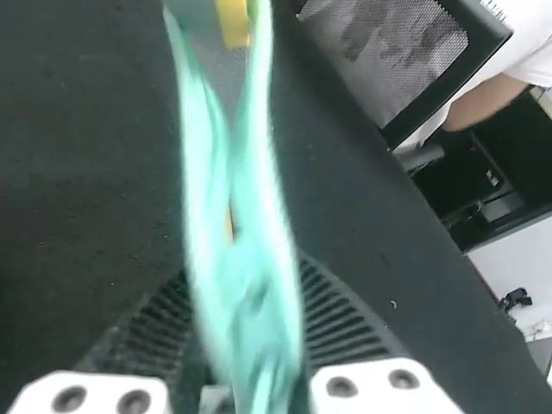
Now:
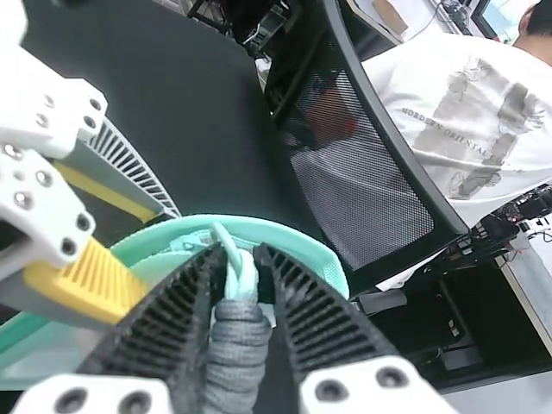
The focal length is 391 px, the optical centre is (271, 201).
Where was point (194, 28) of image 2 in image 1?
out of view
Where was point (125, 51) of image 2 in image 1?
out of view
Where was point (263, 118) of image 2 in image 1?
out of view
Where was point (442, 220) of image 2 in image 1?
[475, 31]
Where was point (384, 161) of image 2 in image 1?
out of view
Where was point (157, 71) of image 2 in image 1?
out of view
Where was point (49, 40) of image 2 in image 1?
out of view
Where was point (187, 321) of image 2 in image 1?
on the gripper
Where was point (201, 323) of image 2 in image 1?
on the gripper
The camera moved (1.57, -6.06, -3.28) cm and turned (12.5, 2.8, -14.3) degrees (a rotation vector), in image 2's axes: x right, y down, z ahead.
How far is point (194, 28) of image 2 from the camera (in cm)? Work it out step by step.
In image 1: out of view, so can't triangulate
Estimated depth ≈ 71.5 cm
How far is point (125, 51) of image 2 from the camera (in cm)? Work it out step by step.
In image 1: out of view, so can't triangulate
Estimated depth ≈ 54.3 cm
